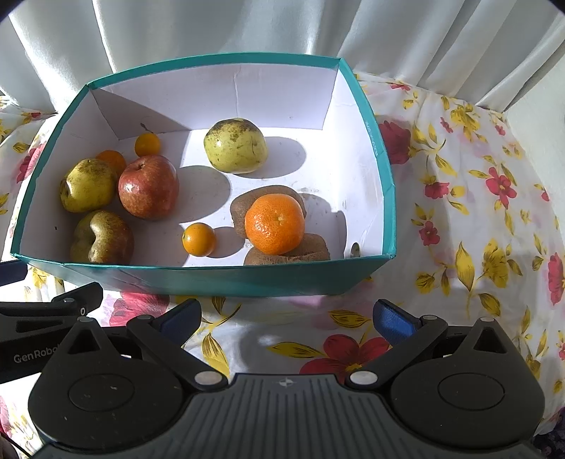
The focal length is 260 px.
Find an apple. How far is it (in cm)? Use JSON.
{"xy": [148, 185], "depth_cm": 20.3}
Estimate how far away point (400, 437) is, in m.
0.036
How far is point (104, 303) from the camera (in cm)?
21.4
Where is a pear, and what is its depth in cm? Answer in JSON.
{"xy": [87, 188], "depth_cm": 18.2}
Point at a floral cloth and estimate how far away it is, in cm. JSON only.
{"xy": [481, 244], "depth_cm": 26.3}
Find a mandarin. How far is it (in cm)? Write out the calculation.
Location: (275, 217)
Endpoints: (274, 194), (274, 255)
Span in the image = 255 - 194 = 61 px
Actual span ≈ 4.5 cm
Depth = focal length * actual span / span in the image = 260 * 4.5 / 61 = 19.2 cm
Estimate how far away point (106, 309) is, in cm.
21.2
